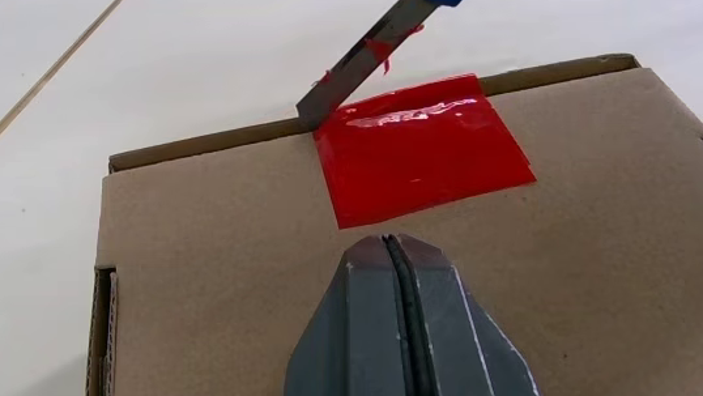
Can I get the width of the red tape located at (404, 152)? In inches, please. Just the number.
1.8
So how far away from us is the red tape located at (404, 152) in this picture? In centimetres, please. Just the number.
12.5
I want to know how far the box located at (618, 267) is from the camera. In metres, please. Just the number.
0.104
